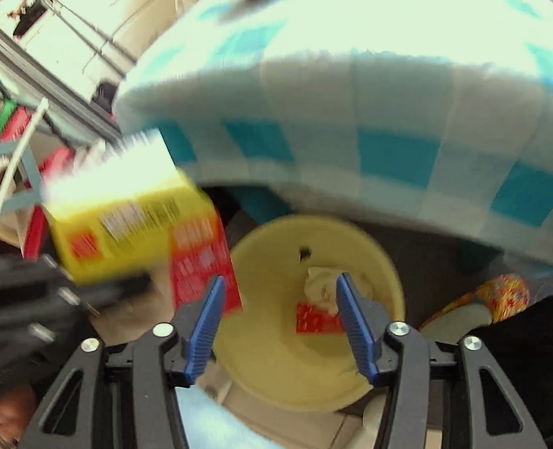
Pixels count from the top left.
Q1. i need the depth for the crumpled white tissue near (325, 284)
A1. 446 millimetres

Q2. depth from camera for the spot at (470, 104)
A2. 93 millimetres

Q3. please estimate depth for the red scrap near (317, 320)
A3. 439 millimetres

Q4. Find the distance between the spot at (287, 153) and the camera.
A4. 205 millimetres

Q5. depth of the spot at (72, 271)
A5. 98 millimetres

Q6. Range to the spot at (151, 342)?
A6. 68 millimetres

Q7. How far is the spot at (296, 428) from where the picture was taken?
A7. 412 millimetres

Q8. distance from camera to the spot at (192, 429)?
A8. 147 millimetres

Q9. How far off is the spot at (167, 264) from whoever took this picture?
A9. 138 millimetres

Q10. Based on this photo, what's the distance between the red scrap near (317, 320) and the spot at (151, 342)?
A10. 410 millimetres

